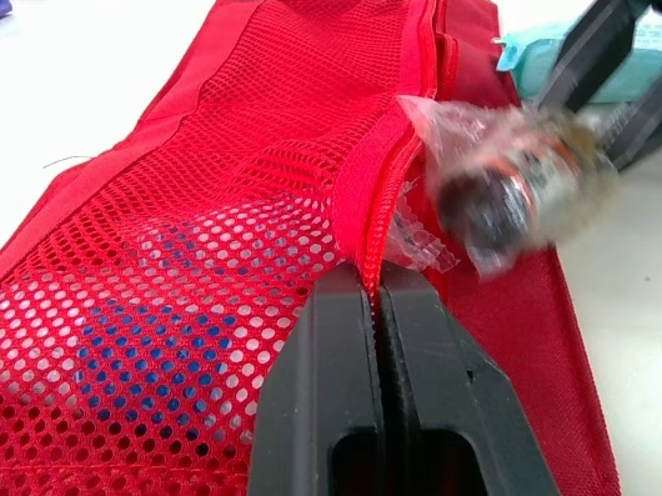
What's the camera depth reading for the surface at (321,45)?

around 23.3 centimeters

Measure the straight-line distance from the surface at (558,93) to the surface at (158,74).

around 20.9 centimeters

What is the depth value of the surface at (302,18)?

around 25.1 centimeters

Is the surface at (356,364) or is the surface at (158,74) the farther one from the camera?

the surface at (158,74)

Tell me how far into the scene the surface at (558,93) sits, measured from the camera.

around 15.9 centimeters

